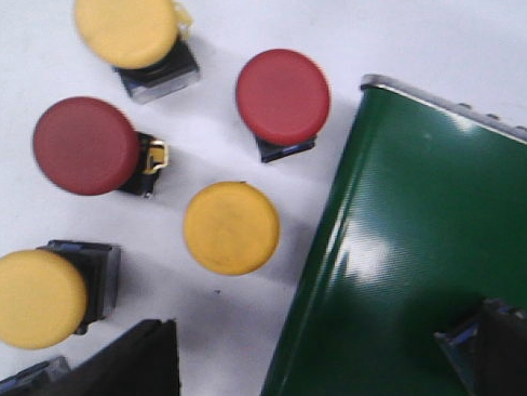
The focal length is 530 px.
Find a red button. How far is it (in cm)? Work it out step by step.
Position in the image: (84, 140)
Opposite edges: (86, 97), (86, 194)
Span in pixels = 194 - 97 = 97 px
Physical span: about 3.6 cm
Distance = focal length * physical span / span in pixels = 530 * 3.6 / 97 = 19.7 cm
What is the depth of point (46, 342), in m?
0.202
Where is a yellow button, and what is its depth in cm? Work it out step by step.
Position in the image: (35, 297)
Opposite edges: (34, 250), (34, 348)
Span in pixels = 348 - 250 = 98 px
Physical span: about 3.7 cm
Distance = focal length * physical span / span in pixels = 530 * 3.7 / 98 = 20.0 cm
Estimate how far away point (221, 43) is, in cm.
28.0
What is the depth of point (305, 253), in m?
0.289
